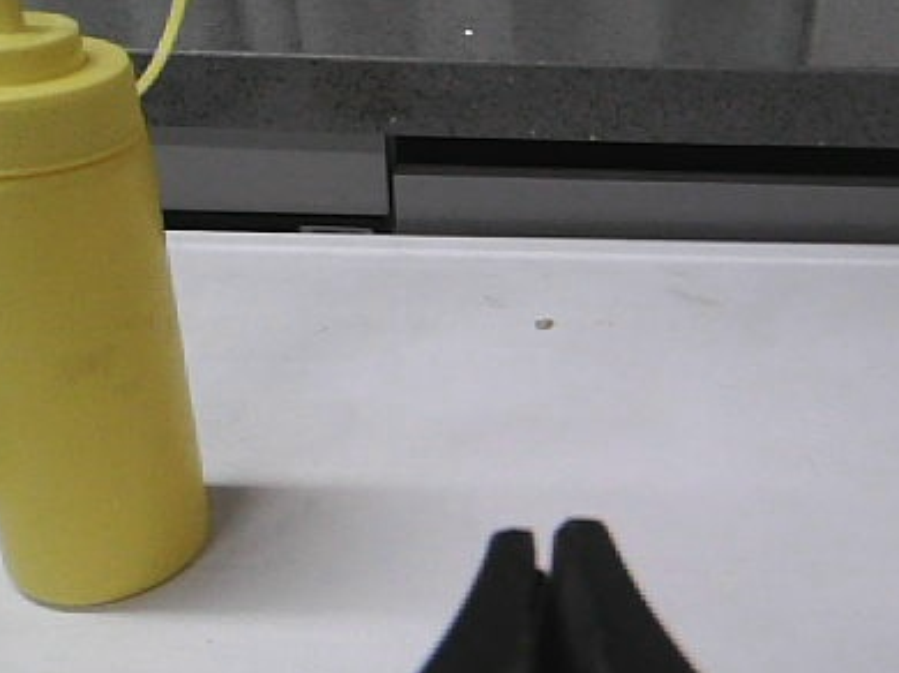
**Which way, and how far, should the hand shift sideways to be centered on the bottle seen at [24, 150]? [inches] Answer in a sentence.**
Relative to the jaws, the side-to-side position of the bottle seen at [24, 150] is 5.3 inches to the left.

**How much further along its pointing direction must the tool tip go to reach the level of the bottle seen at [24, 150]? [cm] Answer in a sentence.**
Along where the gripper points, the separation between its tips and the bottle seen at [24, 150] is 18.0 centimetres.

